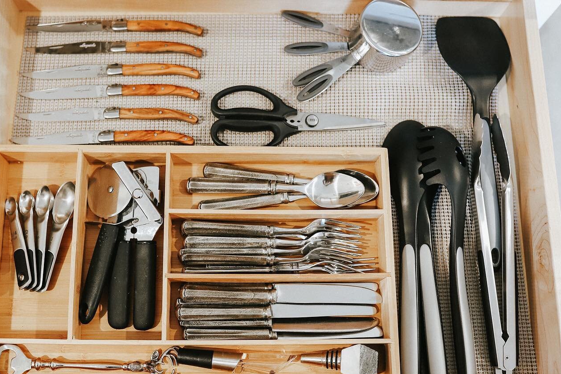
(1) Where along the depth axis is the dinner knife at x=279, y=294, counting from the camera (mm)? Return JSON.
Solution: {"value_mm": 696}
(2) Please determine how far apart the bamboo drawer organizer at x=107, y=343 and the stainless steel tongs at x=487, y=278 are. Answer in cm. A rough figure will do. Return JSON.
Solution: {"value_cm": 44}
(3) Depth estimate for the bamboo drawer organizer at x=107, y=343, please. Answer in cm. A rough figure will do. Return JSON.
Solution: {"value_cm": 66}
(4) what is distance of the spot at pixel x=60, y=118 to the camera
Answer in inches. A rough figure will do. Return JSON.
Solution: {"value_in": 30}
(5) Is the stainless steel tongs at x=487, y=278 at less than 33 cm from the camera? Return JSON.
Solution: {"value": false}
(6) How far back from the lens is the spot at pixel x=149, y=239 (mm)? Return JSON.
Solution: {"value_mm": 705}
